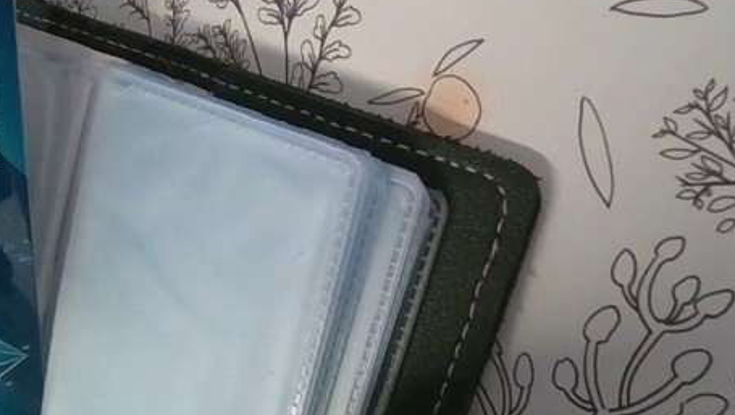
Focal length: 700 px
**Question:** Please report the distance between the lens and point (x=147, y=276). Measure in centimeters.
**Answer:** ~11.2 cm.

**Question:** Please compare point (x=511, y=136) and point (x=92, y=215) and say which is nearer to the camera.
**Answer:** Point (x=511, y=136).

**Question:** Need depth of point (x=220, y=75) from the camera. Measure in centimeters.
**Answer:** ~11.7 cm.

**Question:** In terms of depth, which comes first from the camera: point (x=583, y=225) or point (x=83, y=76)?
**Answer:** Point (x=583, y=225).

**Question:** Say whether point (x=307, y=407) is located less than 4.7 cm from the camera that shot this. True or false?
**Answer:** False.

